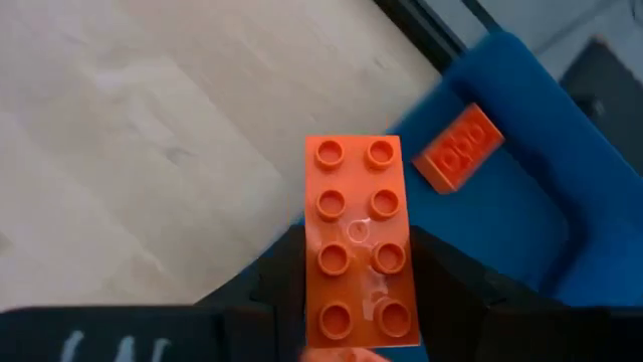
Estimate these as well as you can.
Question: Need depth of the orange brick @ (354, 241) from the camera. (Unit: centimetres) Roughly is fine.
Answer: Somewhere near 9 centimetres.

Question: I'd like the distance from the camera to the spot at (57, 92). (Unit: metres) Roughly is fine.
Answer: Depth: 0.20 metres.

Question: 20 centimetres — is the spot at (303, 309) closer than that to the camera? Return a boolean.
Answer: True

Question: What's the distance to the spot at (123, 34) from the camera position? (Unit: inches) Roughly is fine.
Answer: It's roughly 8 inches from the lens.

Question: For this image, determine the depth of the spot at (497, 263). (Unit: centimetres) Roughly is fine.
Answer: About 25 centimetres.

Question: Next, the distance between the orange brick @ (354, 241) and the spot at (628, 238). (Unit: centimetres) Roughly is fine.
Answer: Roughly 24 centimetres.

